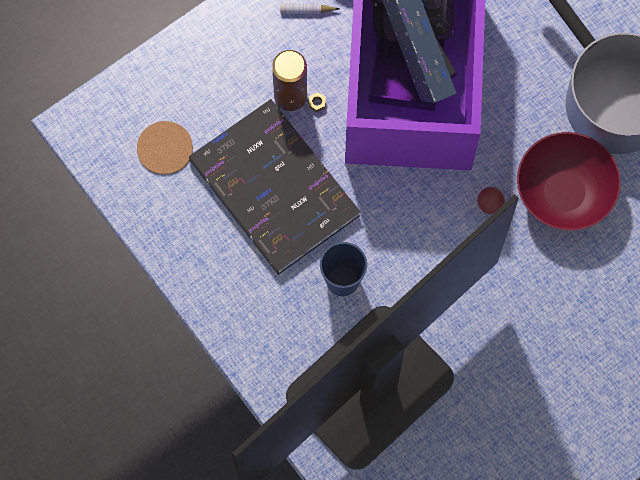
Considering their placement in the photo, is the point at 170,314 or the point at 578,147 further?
the point at 170,314

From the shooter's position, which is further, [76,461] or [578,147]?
[76,461]

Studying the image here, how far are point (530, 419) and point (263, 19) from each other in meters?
0.773

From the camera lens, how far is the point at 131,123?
304.0cm

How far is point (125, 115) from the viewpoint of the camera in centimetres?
304.4

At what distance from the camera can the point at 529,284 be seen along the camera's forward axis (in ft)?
9.731

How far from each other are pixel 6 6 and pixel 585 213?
57.71 inches

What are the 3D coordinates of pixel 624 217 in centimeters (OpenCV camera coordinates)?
(47.6, -3.5, 299.7)

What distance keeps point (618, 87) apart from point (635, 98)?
1.27 inches

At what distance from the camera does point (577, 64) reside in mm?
2984

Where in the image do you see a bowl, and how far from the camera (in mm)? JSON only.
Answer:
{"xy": [568, 181], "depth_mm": 3010}

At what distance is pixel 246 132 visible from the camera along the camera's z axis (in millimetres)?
3013

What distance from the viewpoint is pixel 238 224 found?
299.3 cm

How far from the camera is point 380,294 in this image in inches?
116.58

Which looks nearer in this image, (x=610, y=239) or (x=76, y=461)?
(x=610, y=239)

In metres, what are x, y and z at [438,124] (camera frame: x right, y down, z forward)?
(0.177, -0.172, 2.860)

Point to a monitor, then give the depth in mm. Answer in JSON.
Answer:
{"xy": [368, 370], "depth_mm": 2668}

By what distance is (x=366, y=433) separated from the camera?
2.889m

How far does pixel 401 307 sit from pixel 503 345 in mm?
431
